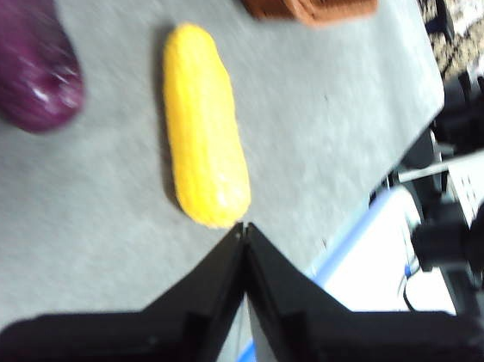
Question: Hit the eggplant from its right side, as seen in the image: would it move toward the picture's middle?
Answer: no

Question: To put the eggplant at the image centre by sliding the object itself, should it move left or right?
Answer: right

